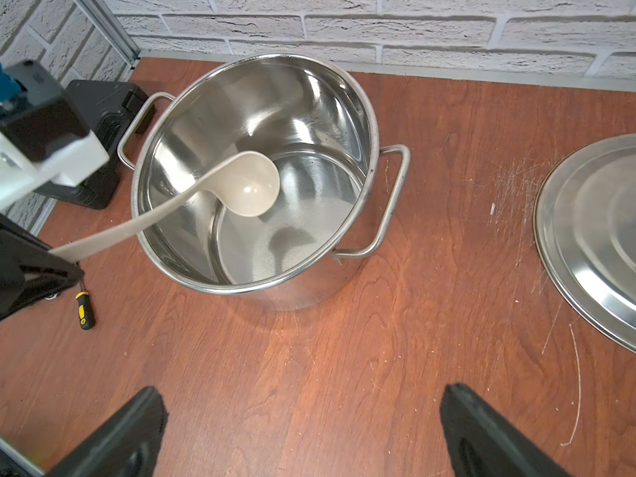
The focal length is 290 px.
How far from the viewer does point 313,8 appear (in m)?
0.47

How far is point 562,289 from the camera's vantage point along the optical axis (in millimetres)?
352

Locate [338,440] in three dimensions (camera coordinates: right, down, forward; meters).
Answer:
(0.022, 0.217, 0.341)

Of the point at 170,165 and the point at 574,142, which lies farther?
the point at 574,142

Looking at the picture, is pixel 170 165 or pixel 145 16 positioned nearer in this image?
pixel 170 165

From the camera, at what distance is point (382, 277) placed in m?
0.40

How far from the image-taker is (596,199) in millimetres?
367

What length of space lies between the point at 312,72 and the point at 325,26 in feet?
0.71

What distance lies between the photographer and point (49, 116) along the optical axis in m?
0.14

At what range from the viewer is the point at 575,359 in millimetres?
333

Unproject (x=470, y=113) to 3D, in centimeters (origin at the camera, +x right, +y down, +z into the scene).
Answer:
(22.8, -17.7, 45.4)

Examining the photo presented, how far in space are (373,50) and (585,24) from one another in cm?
28.7

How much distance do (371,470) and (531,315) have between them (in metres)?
0.25

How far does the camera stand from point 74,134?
14.8 cm

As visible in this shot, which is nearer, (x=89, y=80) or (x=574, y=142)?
(x=574, y=142)

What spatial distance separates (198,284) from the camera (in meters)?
0.26

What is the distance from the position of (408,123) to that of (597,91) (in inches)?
10.10
